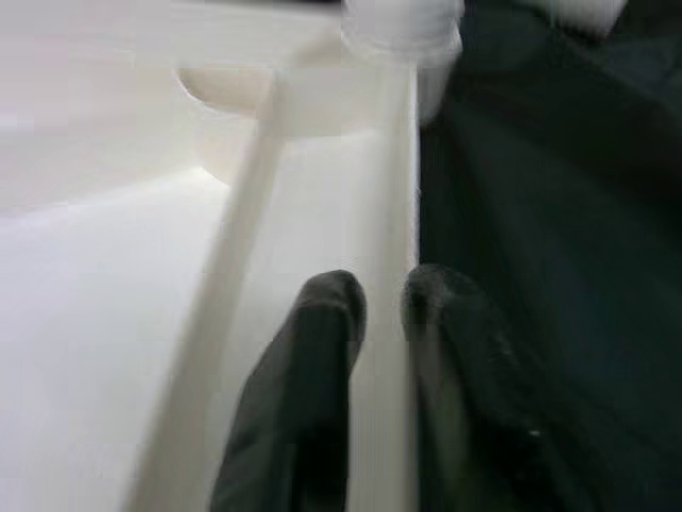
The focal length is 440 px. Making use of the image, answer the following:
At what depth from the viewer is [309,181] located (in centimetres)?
20.9

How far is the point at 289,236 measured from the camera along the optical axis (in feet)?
0.613

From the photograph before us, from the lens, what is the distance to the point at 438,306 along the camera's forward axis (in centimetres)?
7.4

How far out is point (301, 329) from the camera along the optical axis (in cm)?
6.8
